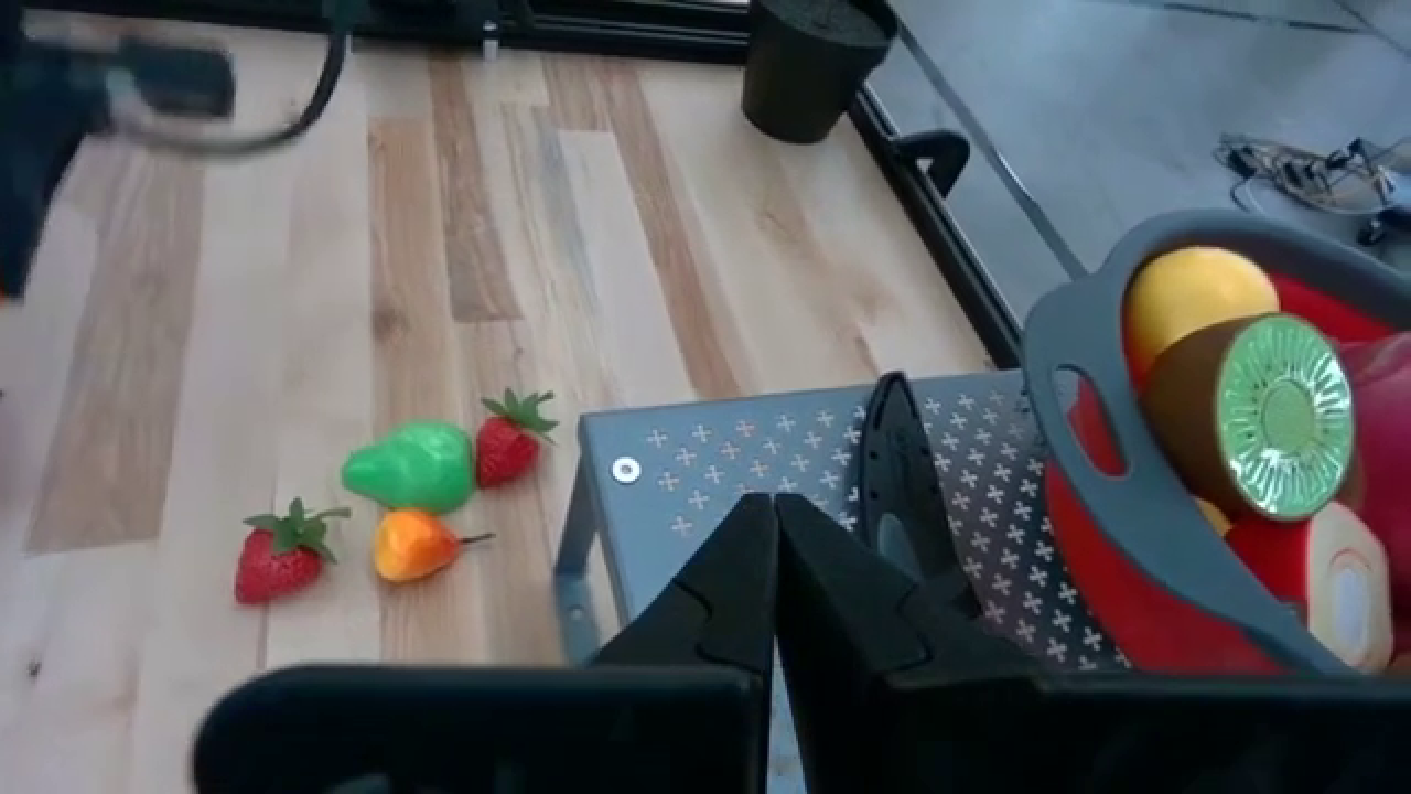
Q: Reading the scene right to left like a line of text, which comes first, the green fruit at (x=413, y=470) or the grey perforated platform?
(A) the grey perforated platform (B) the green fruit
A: (A) the grey perforated platform
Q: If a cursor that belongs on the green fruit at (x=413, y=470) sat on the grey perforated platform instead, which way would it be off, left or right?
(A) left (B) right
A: (B) right
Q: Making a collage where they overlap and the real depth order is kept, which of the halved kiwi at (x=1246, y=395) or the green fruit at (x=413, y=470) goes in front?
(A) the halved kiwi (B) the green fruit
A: (A) the halved kiwi
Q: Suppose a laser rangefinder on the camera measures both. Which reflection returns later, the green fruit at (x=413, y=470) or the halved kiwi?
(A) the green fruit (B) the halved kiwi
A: (A) the green fruit
